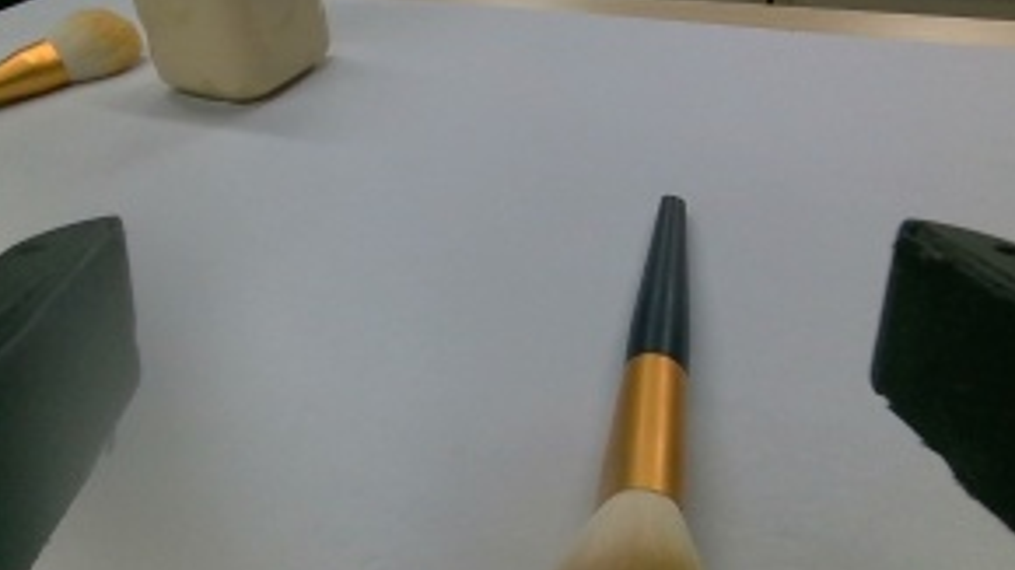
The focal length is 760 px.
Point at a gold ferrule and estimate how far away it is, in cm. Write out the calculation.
Location: (649, 431)
Opposite edges: (614, 428), (684, 428)
Apparent span = 684 − 614 = 70 px
Physical span ≈ 1.6 cm
Depth = focal length × physical span / apparent span = 760 × 1.6 / 70 = 17.4 cm
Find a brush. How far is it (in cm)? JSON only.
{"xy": [85, 50], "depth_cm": 45.0}
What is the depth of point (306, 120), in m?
0.382
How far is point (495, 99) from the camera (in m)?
0.380
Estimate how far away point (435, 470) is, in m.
0.195
